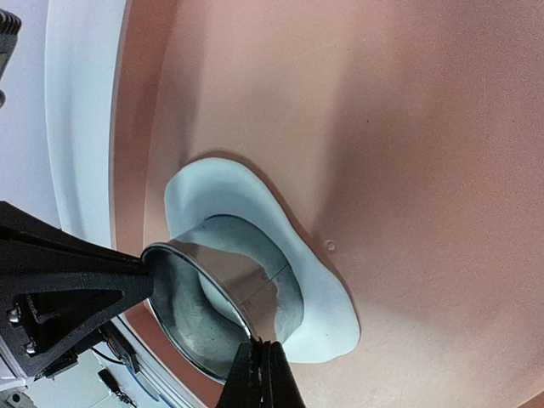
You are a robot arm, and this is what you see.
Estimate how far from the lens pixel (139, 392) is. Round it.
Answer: 45cm.
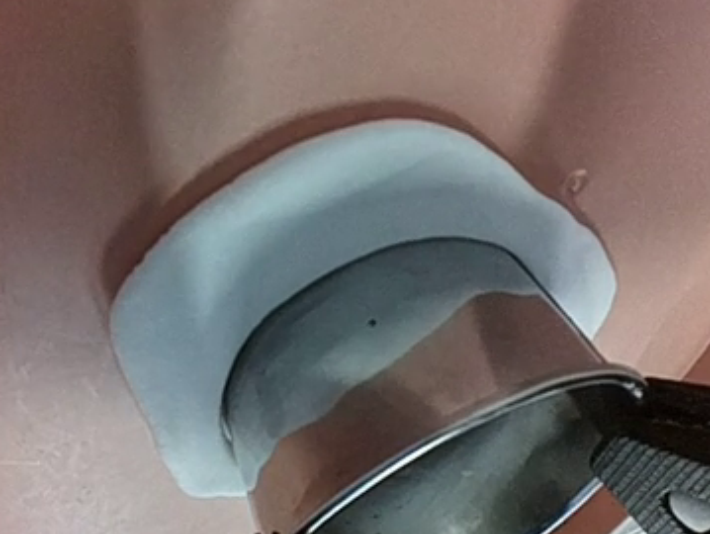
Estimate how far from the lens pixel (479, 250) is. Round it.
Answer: 11cm.
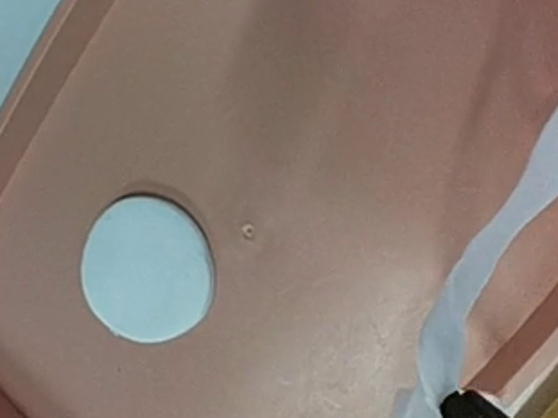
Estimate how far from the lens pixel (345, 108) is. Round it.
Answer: 23cm.
